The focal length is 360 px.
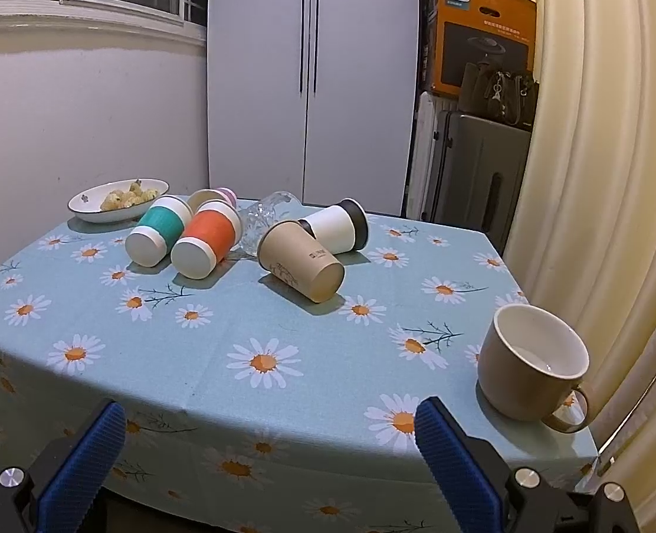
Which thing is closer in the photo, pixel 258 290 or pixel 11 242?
pixel 258 290

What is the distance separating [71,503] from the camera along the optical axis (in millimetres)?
55

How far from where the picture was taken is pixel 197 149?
5.511ft

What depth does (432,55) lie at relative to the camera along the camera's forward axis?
1290mm

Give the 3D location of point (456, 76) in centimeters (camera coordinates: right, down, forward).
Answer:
(53.6, -75.8, 124.2)

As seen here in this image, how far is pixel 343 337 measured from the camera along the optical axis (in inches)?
13.94

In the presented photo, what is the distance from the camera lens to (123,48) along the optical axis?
3.103 feet

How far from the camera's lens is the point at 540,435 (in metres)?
0.256

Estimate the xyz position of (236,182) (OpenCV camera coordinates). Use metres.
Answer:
(-0.463, -0.447, 1.817)

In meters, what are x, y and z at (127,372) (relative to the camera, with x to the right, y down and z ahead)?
(-0.173, 0.091, 0.271)

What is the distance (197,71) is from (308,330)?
167.9cm

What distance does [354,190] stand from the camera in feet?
5.872

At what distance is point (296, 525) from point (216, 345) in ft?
0.710

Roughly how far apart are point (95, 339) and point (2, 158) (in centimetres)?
68.4

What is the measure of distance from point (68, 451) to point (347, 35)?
1786mm

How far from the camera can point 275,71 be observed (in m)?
1.547

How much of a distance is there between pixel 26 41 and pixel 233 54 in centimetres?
111.5

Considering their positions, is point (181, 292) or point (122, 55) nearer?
point (181, 292)

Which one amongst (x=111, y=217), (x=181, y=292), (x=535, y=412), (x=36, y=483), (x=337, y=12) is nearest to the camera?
(x=36, y=483)

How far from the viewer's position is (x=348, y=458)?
0.242 m

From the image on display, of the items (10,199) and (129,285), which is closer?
(129,285)

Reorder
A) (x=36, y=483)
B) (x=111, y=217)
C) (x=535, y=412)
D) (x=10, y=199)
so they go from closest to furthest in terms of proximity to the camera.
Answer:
(x=36, y=483), (x=535, y=412), (x=111, y=217), (x=10, y=199)

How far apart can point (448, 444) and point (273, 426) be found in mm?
191
